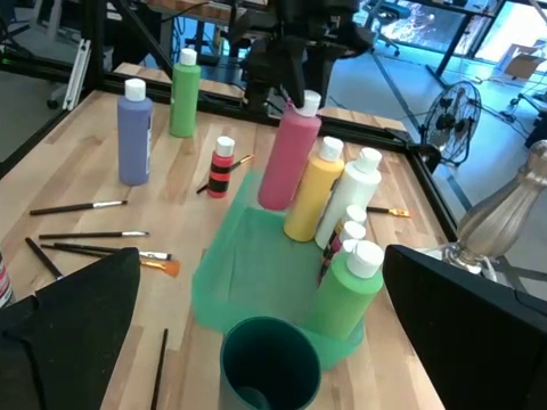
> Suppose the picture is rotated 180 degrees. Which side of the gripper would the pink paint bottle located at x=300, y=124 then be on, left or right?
Left.
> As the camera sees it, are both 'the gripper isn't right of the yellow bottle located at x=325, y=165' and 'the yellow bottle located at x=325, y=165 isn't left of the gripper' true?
Yes.
